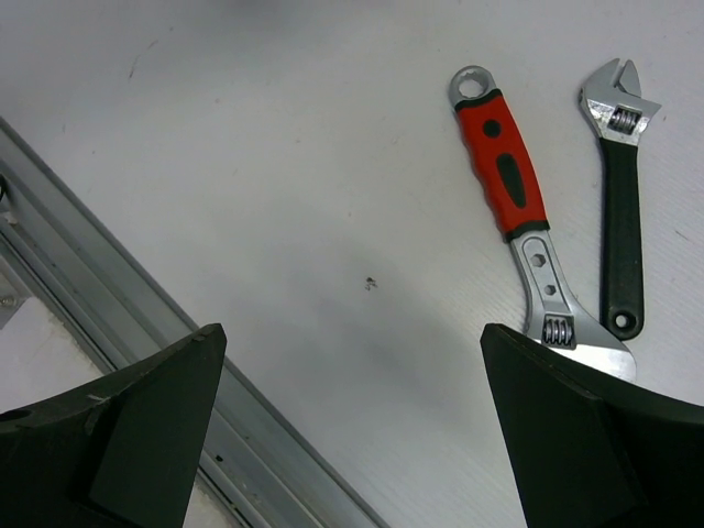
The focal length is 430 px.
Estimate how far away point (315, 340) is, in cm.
31.9
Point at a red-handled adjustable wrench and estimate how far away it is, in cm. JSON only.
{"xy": [558, 323], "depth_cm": 27.6}
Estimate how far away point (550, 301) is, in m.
0.280
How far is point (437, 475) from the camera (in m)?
0.289
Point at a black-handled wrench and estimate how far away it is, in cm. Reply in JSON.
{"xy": [614, 107], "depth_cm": 29.1}
